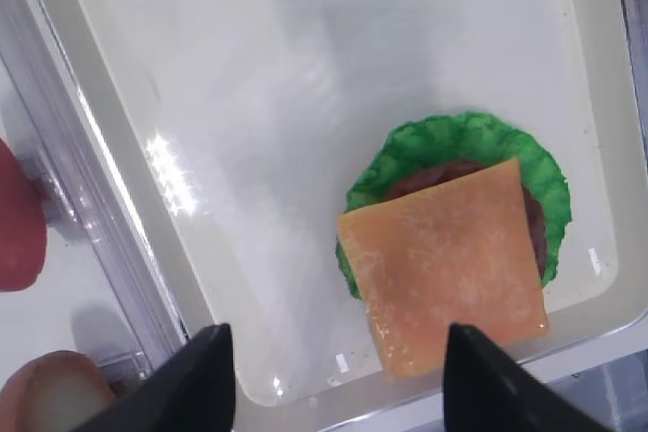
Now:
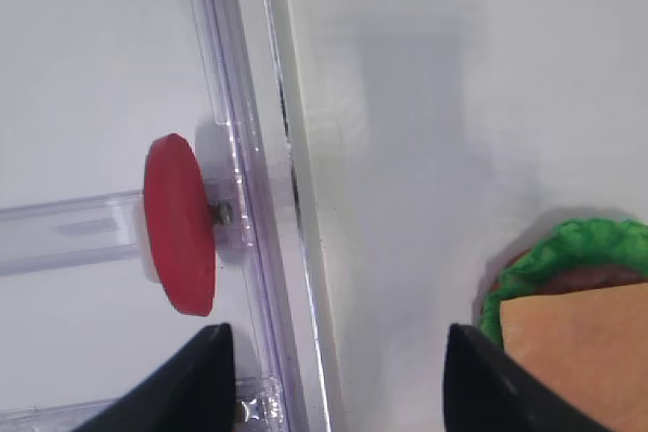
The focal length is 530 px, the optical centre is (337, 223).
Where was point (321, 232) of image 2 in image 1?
[159, 188]
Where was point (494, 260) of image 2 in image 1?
[350, 183]
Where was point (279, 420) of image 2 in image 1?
hidden
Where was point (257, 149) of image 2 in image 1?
[65, 113]
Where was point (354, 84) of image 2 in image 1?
[152, 24]
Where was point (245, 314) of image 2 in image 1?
[103, 288]
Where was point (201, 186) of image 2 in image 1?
[7, 161]
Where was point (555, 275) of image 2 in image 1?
[396, 182]
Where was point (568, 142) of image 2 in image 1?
[393, 43]
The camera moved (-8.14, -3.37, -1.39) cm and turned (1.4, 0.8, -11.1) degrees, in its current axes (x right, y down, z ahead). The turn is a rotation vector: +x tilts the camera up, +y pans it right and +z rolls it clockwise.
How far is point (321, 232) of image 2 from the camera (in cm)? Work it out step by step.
In image 1: (159, 188)
Lens distortion: small
Without the rotation = (159, 188) rotated by (-1.4, -0.8, 11.1) degrees = (160, 166)
Disparity in x = 160 − 321 = -161 px
Pixels from centre = 160 − 337 = -177 px
Depth = (focal length × move right − pixels from centre × move ahead) ÷ disparity = (530 × (-8.14) − (-177) × (-1.39)) ÷ (-161) = (-4314.2 − 246.03) ÷ (-161) = -4560.23 ÷ (-161) = 28.3 cm
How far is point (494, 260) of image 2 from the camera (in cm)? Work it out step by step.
In image 1: (350, 183)
Lens distortion: small
Without the rotation = (350, 183) rotated by (-1.4, -0.8, 11.1) degrees = (349, 198)
Disparity in x = 349 − 494 = -145 px
Pixels from centre = 349 − 337 = 12 px
Depth = (focal length × move right − pixels from centre × move ahead) ÷ disparity = (530 × (-8.14) − 12 × (-1.39)) ÷ (-145) = (-4314.2 − (-16.68)) ÷ (-145) = -4297.52 ÷ (-145) = 29.6 cm
